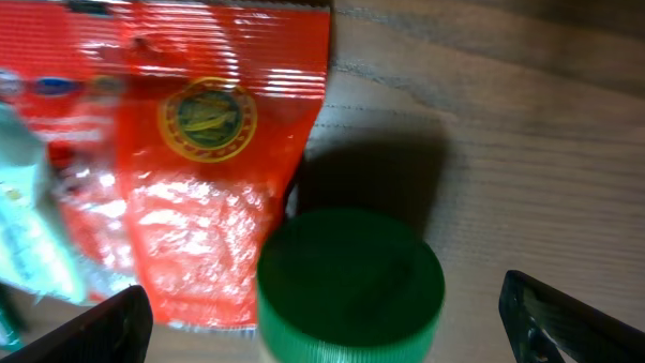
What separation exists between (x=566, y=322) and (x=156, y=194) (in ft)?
0.381

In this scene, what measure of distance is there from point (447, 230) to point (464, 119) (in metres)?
0.052

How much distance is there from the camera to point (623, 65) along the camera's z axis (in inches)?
4.23

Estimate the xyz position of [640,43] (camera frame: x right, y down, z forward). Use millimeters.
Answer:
(94, -41, 104)

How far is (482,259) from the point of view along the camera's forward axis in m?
0.158

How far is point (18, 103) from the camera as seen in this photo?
0.379ft

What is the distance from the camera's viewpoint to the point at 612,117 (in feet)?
0.381

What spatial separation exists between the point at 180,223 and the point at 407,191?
88mm

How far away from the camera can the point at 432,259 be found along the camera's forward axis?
0.124 meters

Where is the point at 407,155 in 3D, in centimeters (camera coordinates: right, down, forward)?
(3.3, -1.0, 13.4)

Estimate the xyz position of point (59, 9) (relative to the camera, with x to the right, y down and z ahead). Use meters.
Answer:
(-0.075, -0.050, 0.097)

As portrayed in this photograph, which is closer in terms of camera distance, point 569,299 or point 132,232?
point 569,299

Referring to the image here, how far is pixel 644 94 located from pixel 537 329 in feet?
0.284

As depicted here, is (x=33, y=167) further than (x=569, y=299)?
Yes

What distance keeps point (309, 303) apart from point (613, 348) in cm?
7.3

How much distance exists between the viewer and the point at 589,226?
0.141 metres

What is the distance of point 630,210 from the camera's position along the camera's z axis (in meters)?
0.135

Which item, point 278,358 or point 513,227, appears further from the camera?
point 513,227

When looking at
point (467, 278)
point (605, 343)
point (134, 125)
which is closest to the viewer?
point (605, 343)

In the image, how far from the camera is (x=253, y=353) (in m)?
0.230

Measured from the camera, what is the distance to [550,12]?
10.2cm

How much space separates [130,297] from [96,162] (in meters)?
0.053

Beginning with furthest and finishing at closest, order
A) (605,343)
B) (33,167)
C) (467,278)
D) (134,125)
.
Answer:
(467,278) > (33,167) > (134,125) > (605,343)
